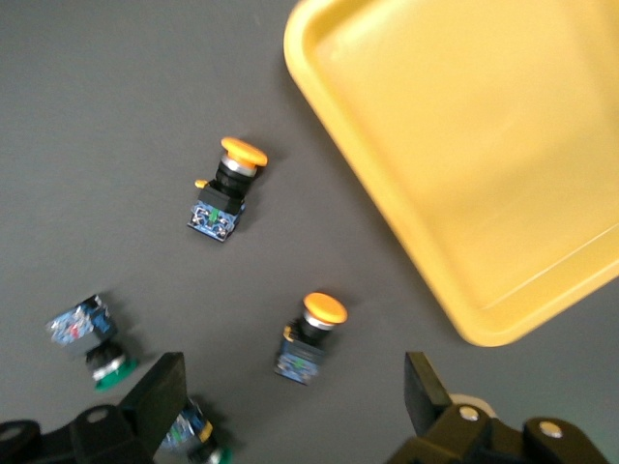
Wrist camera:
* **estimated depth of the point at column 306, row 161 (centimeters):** 32.1
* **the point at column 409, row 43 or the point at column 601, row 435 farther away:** point at column 601, row 435
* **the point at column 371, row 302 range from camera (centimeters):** 35.6
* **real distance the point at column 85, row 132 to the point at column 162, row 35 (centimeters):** 10.1
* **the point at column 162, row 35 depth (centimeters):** 29.1
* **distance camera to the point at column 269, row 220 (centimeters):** 33.2
